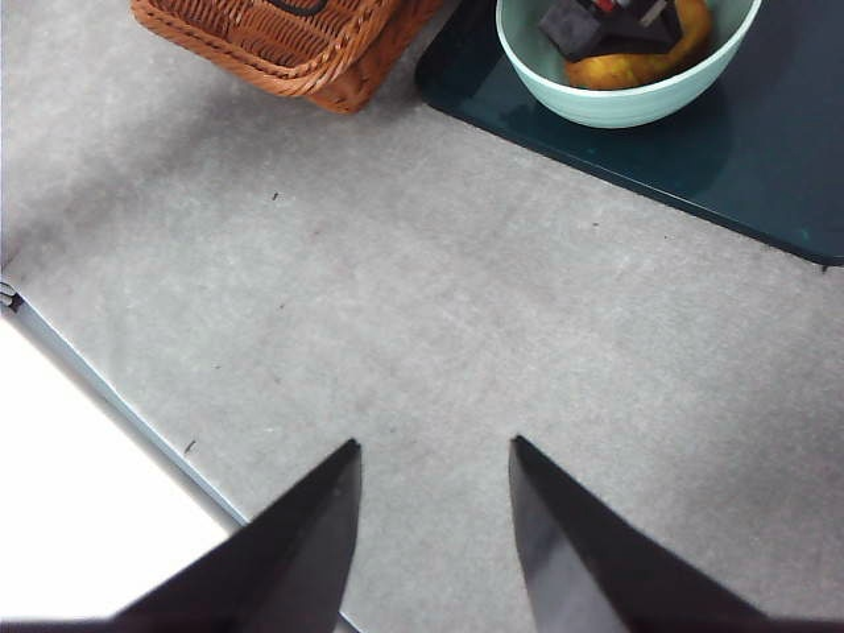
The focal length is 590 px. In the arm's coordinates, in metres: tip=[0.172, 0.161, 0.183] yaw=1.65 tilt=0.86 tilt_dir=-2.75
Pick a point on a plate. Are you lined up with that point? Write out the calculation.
Plate: pixel (778, 144)
Spot straight below the gripper: (554, 529)
Offset right in the image ≈ 0.122 m
Offset up in the image ≈ 0.174 m
Image right, in the arm's axes = (cos(yaw), sin(yaw)) = (cos(1.65), sin(1.65)) = (-0.079, 0.997)
Image up, in the arm's axes = (-sin(yaw), cos(yaw)) = (-0.997, -0.079)
Move = offset right × image right + offset up × image up = 0.122 × (-0.079, 0.997) + 0.174 × (-0.997, -0.079) = (-0.183, 0.108) m
New position = tip + move = (0.172, 0.161) + (-0.183, 0.108) = (-0.011, 0.269) m
Distance to move = √((-0.183)² + 0.108²) = 0.212 m
Lined up (within 0.02 m)? 0.212 ≥ 0.02, so no
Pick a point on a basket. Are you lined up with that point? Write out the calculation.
Basket: pixel (284, 41)
Spot straight below the gripper: (554, 529)
Offset right in the image ≈ -0.156 m
Offset up in the image ≈ 0.315 m
Image right, in the arm's axes = (cos(yaw), sin(yaw)) = (cos(1.65), sin(1.65)) = (-0.079, 0.997)
Image up, in the arm's axes = (-sin(yaw), cos(yaw)) = (-0.997, -0.079)
Move = offset right × image right + offset up × image up = -0.156 × (-0.079, 0.997) + 0.315 × (-0.997, -0.079) = (-0.302, -0.180) m
New position = tip + move = (0.172, 0.161) + (-0.302, -0.180) = (-0.130, -0.019) m
Distance to move = √((-0.302)² + (-0.180)²) = 0.352 m
Lined up (within 0.02 m)? 0.352 ≥ 0.02, so no
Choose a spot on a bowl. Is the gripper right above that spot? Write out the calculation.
Bowl: pixel (619, 98)
Spot straight below the gripper: (554, 529)
Offset right in the image ≈ 0.051 m
Offset up in the image ≈ 0.172 m
Image right, in the arm's axes = (cos(yaw), sin(yaw)) = (cos(1.65), sin(1.65)) = (-0.079, 0.997)
Image up, in the arm's axes = (-sin(yaw), cos(yaw)) = (-0.997, -0.079)
Move = offset right × image right + offset up × image up = 0.051 × (-0.079, 0.997) + 0.172 × (-0.997, -0.079) = (-0.176, 0.037) m
New position = tip + move = (0.172, 0.161) + (-0.176, 0.037) = (-0.004, 0.198) m
Distance to move = √((-0.176)² + 0.037²) = 0.180 m
Lined up (within 0.02 m)? 0.180 ≥ 0.02, so no
